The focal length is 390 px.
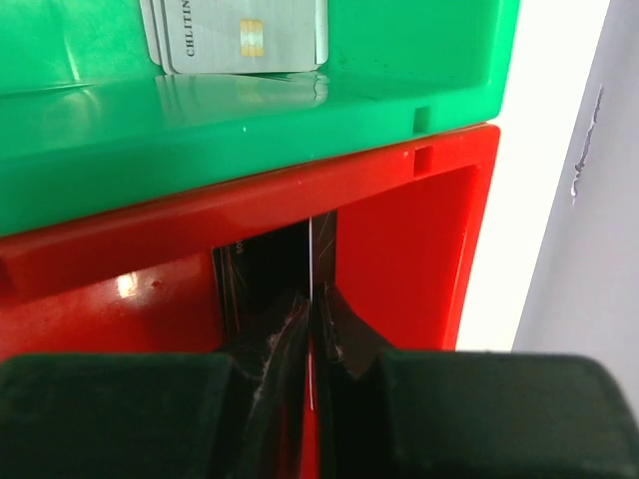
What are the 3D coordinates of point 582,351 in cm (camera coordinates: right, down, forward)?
(28.1, 12.2, 41.0)

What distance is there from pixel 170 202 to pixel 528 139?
29.3 cm

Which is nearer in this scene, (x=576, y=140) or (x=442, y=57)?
(x=442, y=57)

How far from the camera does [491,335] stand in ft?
1.27

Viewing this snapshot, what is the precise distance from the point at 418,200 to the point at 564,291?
0.37 m

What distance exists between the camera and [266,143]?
0.07m

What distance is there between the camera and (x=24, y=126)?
0.07 meters

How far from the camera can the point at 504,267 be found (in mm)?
345

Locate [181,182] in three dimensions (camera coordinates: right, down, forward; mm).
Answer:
(-24, -9, 68)

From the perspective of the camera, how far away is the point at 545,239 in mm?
386

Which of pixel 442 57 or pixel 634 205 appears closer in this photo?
pixel 442 57

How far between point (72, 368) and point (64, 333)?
126 millimetres

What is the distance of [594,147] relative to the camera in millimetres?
353

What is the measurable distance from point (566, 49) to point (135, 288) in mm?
315

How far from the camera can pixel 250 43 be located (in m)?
0.13

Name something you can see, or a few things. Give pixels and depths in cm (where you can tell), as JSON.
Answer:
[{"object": "silver-grey card", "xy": [240, 35], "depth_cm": 13.1}, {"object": "thin card", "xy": [317, 249]}]

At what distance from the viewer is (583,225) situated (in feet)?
1.24

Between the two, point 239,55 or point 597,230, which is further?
point 597,230
